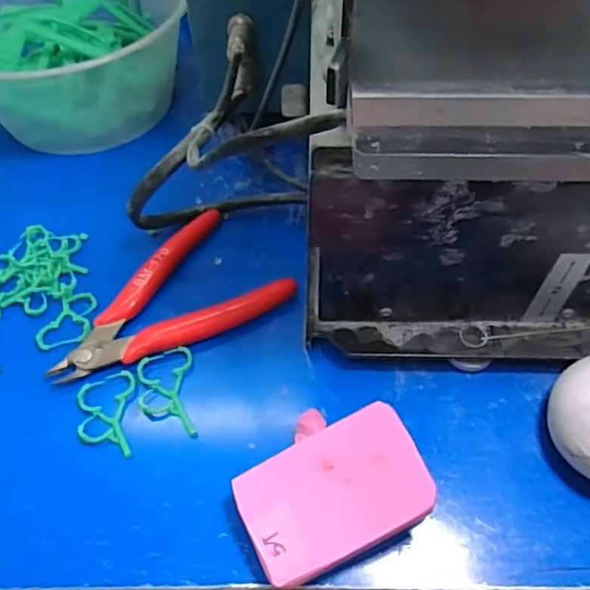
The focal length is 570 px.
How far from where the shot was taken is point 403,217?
21.0 centimetres

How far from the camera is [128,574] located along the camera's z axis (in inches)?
8.91

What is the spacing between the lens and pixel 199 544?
0.233 metres

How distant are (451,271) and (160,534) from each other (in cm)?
16.3

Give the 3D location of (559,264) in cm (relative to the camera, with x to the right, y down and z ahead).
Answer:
(11.1, -1.3, 23.7)

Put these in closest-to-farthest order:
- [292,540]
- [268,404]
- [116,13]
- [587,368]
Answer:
[292,540]
[587,368]
[268,404]
[116,13]

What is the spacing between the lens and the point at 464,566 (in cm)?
22.6

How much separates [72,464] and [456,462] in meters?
0.168

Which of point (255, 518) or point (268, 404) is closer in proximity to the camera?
point (255, 518)

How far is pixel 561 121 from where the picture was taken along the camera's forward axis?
0.150 m

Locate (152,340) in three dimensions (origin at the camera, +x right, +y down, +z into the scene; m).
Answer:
(-0.070, 0.023, 0.282)

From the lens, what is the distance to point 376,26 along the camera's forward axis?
0.572 feet

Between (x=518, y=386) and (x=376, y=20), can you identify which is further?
(x=518, y=386)

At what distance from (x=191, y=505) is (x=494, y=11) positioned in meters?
0.219

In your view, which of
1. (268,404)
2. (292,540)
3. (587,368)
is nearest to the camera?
(292,540)

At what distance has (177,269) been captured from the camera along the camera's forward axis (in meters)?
0.315

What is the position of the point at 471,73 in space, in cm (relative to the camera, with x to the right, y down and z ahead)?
(5.0, -6.3, 16.0)

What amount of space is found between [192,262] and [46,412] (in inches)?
4.23

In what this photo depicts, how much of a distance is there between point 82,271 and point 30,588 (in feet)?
0.511

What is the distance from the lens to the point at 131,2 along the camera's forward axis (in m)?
0.401

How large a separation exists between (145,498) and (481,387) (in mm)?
161

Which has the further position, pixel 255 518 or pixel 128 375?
pixel 128 375

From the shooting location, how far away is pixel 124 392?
270 mm
